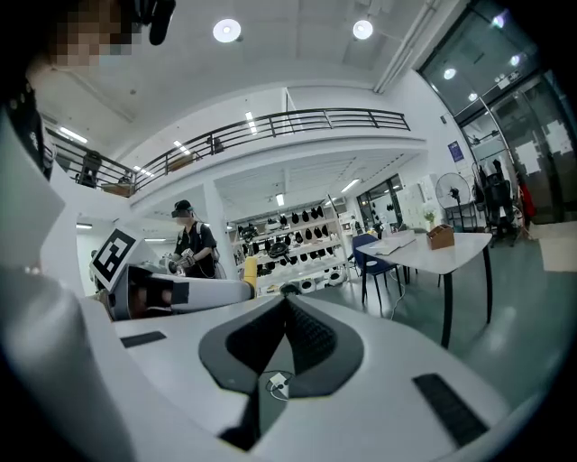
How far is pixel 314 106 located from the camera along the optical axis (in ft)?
8.73

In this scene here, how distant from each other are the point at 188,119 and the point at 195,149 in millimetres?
3185

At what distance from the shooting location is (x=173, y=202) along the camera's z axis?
8.594 ft

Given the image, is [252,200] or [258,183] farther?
[252,200]

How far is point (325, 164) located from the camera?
11.003ft

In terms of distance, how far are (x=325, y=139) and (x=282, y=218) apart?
1835 millimetres

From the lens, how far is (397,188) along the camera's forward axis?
13.376 feet

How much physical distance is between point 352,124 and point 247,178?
2839 millimetres

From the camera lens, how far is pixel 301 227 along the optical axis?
2359 mm

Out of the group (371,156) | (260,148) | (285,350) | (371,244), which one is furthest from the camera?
(371,156)

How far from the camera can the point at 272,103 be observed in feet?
12.38

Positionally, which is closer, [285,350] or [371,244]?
[285,350]

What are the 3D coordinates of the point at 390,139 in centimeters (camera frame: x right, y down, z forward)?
(236.6, -201.0, 235.2)

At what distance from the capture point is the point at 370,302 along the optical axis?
143.2cm

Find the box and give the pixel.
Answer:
(441, 237)

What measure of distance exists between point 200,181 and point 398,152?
14.832 ft

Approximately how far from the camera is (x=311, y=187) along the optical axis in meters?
4.83

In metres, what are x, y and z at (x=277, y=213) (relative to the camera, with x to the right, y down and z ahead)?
(-0.238, -0.291, 2.939)
